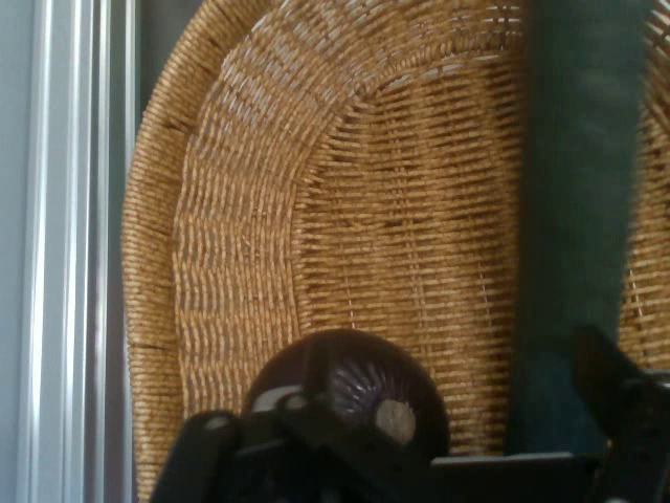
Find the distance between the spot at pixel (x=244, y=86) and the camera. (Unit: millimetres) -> 298mm.
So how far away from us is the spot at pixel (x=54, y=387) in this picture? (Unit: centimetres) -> 31.2cm.
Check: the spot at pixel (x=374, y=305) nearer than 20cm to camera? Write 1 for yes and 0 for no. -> 0
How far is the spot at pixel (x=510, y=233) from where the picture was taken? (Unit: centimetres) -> 27.4cm.
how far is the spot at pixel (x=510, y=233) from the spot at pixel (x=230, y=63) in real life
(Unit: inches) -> 5.8in.
